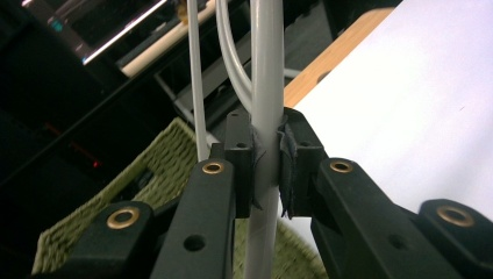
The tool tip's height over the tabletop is 0.198 metres.
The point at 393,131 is 0.000 metres above the tabletop.
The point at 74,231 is 0.081 metres above the tabletop.
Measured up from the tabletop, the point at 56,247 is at 0.086 metres.
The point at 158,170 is 0.067 metres above the tabletop.
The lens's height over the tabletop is 0.273 metres.
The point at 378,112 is 0.000 metres above the tabletop.
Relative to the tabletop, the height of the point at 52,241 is 0.093 metres.
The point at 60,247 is 0.080 metres above the tabletop.
